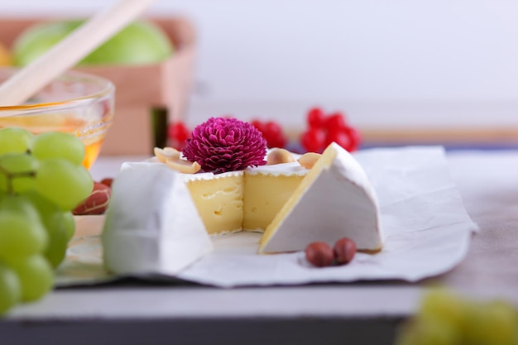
**Question:** How broad is the cut cheese wedge at pixel <328, 208>? Measure in centimetres. Round it.
**Answer:** 4 centimetres

**Question:** How far would I have to move to get from the green grape at pixel <52, 227> to the white parchment paper at pixel <405, 226> in a straight line? Measure in centimetres. Round it.
**Answer:** 18 centimetres

**Question:** How long is the green grape at pixel <52, 227> from one end to the other? Measure in centimetres. Round it.
**Answer:** 3 centimetres

